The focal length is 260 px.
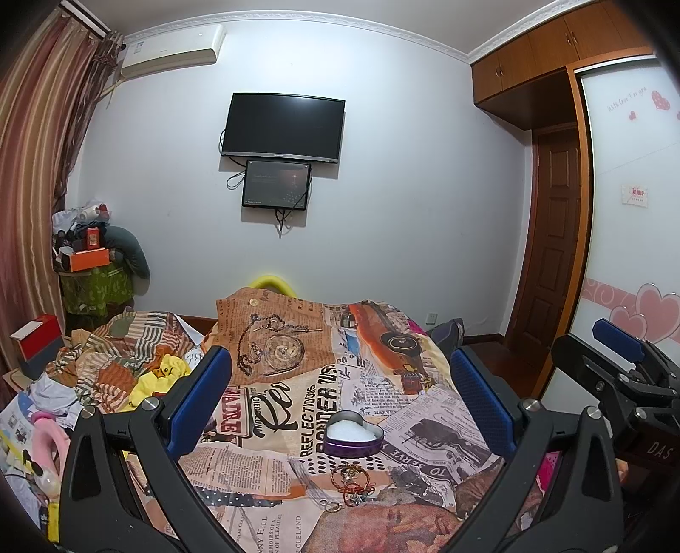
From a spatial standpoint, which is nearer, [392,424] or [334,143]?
[392,424]

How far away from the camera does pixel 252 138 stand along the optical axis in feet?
4.491

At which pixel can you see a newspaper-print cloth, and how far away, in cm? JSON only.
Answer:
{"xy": [429, 429], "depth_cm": 41.4}

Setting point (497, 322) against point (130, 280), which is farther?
point (497, 322)

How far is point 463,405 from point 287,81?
1.915 m

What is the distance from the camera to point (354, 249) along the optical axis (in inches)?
67.92

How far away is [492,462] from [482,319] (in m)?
2.075

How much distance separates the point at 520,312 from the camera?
6.263 ft

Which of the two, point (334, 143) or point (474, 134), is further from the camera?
point (474, 134)

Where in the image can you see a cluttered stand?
(91, 272)

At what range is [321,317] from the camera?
3.389 feet

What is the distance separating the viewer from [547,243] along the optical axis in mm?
1647

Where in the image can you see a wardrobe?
[629, 212]

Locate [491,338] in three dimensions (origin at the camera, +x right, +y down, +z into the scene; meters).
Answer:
(1.441, 0.619, 2.147)

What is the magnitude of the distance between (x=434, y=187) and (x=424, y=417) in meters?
1.642

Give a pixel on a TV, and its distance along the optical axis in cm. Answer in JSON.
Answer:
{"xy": [283, 127], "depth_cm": 138.9}

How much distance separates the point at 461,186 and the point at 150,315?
84.45 inches

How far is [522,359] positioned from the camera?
179.5cm

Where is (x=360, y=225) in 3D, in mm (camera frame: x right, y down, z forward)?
(131, -319, 1693)

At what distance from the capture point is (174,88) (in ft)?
3.970

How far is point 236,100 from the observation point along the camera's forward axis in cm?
128.2

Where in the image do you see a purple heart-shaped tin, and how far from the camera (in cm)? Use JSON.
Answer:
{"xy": [354, 435], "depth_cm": 38.0}
